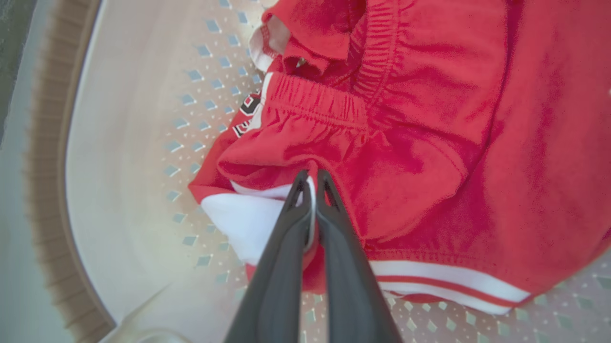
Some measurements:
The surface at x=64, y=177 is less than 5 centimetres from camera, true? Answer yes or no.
no
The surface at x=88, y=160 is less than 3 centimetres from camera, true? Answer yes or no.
no
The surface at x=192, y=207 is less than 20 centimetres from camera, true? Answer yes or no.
yes
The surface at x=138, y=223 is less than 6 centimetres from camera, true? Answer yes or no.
no
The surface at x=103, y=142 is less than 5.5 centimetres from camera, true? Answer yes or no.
no
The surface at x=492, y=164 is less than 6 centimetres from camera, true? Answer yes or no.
no
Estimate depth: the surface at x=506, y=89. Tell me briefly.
Somewhere near 11 centimetres.
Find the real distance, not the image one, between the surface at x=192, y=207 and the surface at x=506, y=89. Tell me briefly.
roughly 17 centimetres
